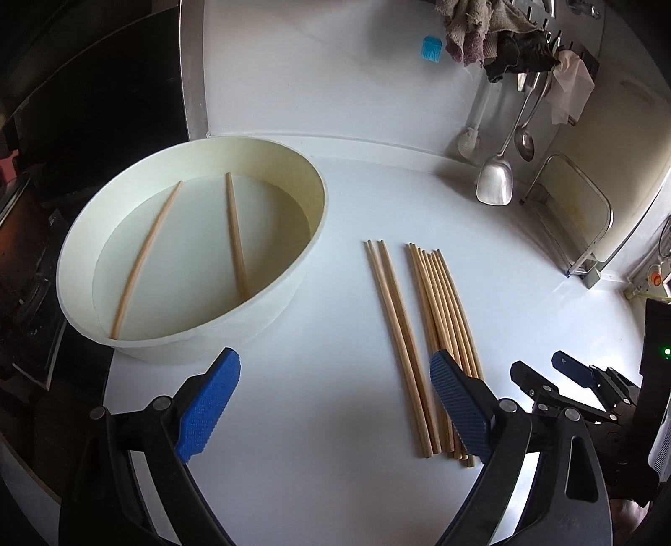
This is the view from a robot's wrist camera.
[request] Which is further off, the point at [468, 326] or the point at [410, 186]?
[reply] My answer is the point at [410, 186].
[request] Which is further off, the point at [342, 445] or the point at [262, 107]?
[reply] My answer is the point at [262, 107].
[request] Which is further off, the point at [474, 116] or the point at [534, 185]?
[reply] My answer is the point at [534, 185].
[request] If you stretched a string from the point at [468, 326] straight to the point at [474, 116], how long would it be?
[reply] 381mm or so.
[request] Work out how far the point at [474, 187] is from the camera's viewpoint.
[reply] About 446mm.
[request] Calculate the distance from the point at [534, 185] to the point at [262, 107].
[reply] Approximately 570mm.
